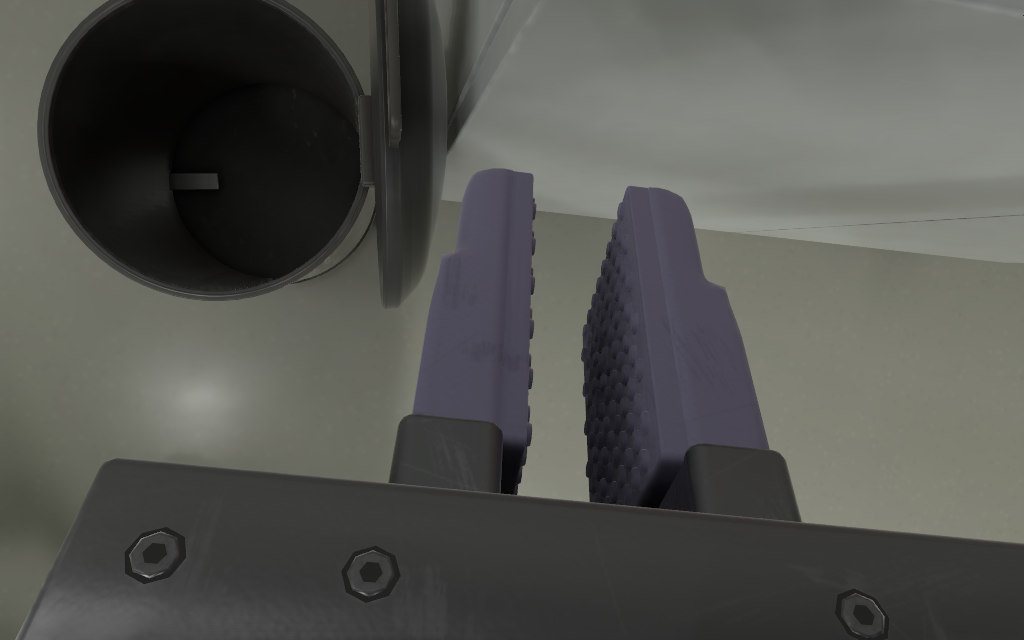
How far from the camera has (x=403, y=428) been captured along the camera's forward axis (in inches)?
3.08

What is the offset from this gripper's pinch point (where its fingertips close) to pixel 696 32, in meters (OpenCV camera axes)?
(0.042, -0.070, 0.070)

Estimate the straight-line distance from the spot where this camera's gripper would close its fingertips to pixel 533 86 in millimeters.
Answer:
168

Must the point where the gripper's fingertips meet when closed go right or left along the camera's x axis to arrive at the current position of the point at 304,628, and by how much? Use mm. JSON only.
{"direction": "left", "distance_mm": 25}

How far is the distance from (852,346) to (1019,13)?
0.97m

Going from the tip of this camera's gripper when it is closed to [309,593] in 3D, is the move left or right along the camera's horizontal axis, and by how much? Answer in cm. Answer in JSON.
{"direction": "left", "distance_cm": 2.5}

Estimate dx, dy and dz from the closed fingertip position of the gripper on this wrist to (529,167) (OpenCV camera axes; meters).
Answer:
(0.003, -0.096, 0.374)

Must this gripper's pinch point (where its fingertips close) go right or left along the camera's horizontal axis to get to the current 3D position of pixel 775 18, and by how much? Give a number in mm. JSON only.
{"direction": "right", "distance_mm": 59}

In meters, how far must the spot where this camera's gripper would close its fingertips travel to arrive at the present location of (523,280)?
0.03

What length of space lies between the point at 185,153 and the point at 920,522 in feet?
3.79

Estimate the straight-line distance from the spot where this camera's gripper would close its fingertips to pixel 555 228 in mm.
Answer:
845

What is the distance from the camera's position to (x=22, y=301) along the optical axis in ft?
2.84

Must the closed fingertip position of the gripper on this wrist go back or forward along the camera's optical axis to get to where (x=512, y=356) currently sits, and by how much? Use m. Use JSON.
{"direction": "back", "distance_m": 0.042}

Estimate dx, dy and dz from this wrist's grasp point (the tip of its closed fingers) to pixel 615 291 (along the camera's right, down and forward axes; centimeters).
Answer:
(0.7, 0.6, -1.7)

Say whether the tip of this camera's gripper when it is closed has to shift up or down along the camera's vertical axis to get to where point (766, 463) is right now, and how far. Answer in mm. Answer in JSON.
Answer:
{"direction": "down", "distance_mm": 26}

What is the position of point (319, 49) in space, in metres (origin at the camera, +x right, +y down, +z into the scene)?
(-0.163, -0.230, 0.614)

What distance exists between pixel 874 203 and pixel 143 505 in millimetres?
549

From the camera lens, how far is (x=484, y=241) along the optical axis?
102mm

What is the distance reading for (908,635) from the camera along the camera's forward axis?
63mm

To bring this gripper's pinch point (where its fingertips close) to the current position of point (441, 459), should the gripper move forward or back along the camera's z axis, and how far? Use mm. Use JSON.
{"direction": "back", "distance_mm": 55}
